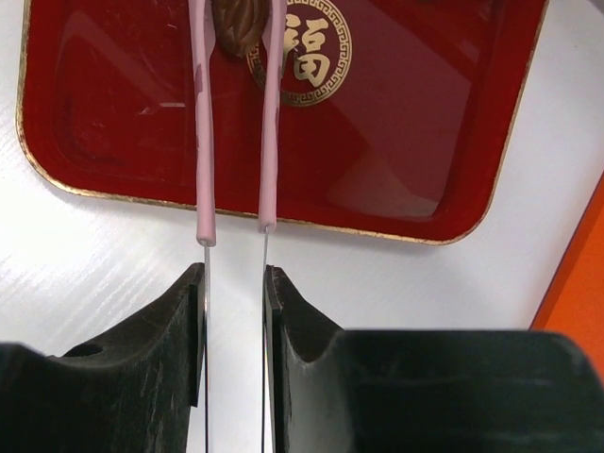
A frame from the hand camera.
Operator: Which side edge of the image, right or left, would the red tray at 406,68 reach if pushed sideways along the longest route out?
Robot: left
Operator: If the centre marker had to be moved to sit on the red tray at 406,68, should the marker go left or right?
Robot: right
